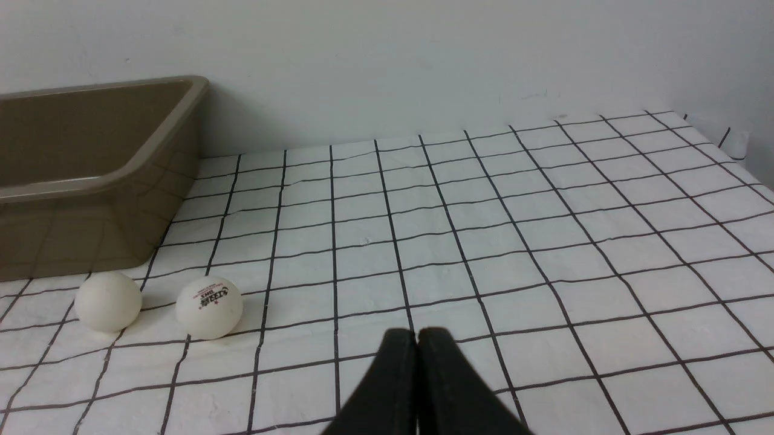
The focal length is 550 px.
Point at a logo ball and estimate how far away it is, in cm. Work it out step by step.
Position in the image: (209, 307)
Edge pixels: (209, 276), (209, 339)
Size in pixels = 339 - 276 = 63 px
Physical size: about 4.1 cm
Distance from the camera = focal length * physical size / size in pixels = 550 * 4.1 / 63 = 35.8 cm
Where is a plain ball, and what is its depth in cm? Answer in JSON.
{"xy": [109, 301], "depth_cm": 36.2}
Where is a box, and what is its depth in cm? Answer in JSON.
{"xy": [91, 217], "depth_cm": 39.7}
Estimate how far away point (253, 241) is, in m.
0.455
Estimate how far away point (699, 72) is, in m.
0.585
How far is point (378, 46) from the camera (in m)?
0.547
